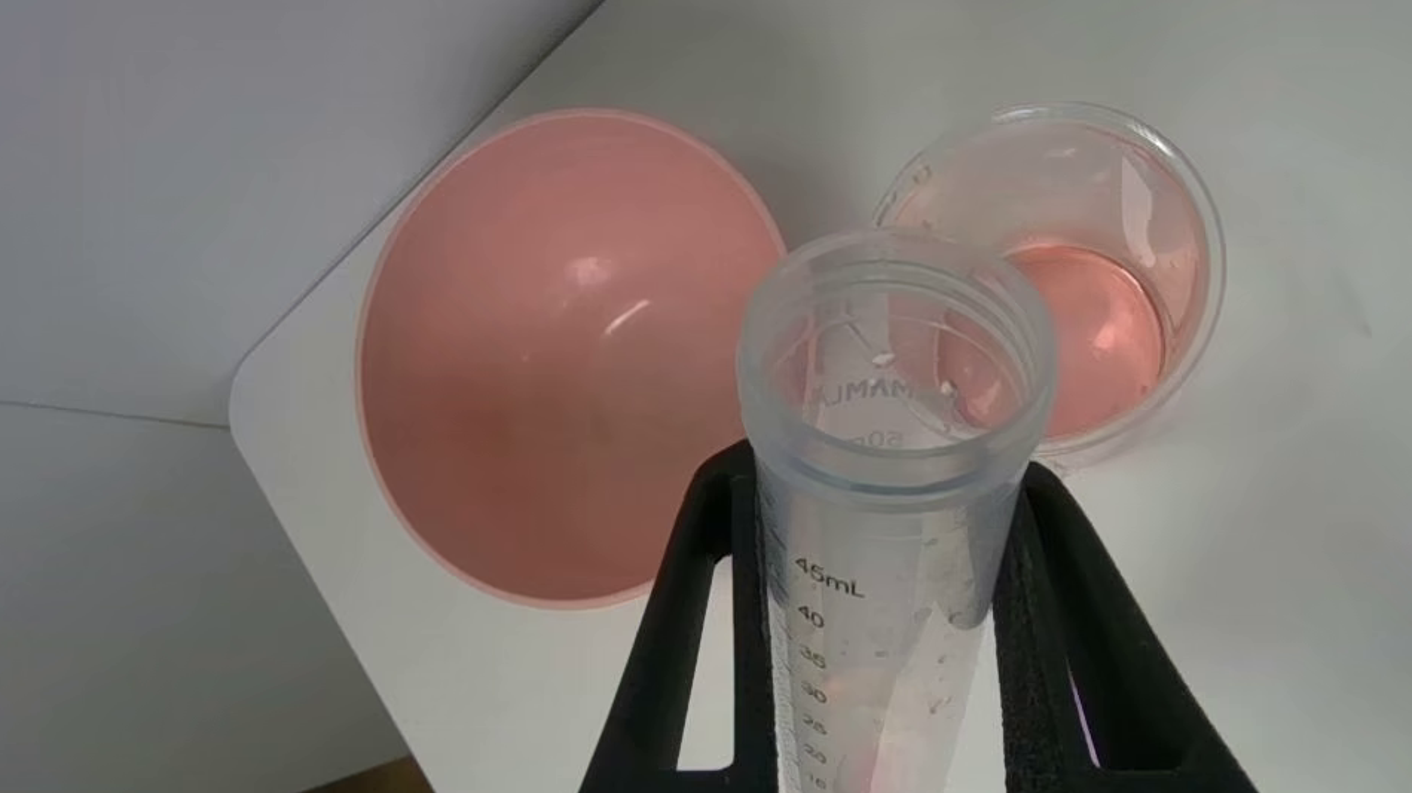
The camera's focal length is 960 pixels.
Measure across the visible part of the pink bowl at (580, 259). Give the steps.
Actual size ≈ 14.8 cm
Edges: (502, 594), (612, 112)
Size in pixels = √((612 − 502)² + (594 − 112)²) = 494 px
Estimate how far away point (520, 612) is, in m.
0.376
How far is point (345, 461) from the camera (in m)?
0.400
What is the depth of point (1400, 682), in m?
0.287
